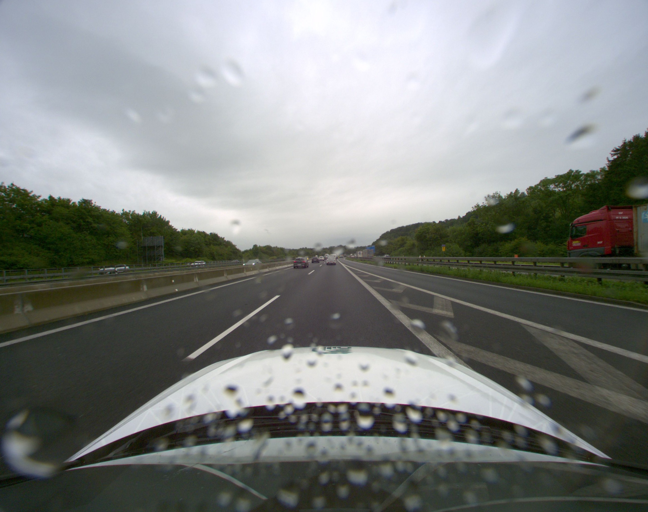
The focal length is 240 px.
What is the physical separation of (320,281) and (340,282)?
1497mm

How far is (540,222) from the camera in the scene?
210 feet

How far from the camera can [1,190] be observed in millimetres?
37211

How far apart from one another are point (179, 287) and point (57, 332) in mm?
6043

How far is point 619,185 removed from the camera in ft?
135

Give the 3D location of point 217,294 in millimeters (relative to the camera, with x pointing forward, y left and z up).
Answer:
(10097, 4605, -1647)

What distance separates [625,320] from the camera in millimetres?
5355

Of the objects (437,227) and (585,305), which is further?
(437,227)

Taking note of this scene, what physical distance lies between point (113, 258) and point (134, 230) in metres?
12.3

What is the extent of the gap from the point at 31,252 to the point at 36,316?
159 feet

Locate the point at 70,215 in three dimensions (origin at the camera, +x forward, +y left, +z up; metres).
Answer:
(43.19, 45.90, 6.91)

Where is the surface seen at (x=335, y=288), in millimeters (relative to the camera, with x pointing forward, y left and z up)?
(11277, -306, -1574)

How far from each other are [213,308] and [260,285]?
5.85 m

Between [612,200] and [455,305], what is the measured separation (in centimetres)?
5868

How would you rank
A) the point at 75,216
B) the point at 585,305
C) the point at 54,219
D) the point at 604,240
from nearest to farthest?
the point at 585,305, the point at 604,240, the point at 54,219, the point at 75,216

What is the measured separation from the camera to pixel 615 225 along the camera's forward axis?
532 inches

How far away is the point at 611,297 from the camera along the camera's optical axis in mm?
7707

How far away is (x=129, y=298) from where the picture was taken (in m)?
8.47

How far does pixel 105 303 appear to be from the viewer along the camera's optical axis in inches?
295

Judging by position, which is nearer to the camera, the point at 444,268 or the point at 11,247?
the point at 444,268

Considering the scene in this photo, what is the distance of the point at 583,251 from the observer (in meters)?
15.2

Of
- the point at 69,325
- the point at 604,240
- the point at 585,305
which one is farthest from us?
the point at 604,240

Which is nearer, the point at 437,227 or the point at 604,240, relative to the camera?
the point at 604,240
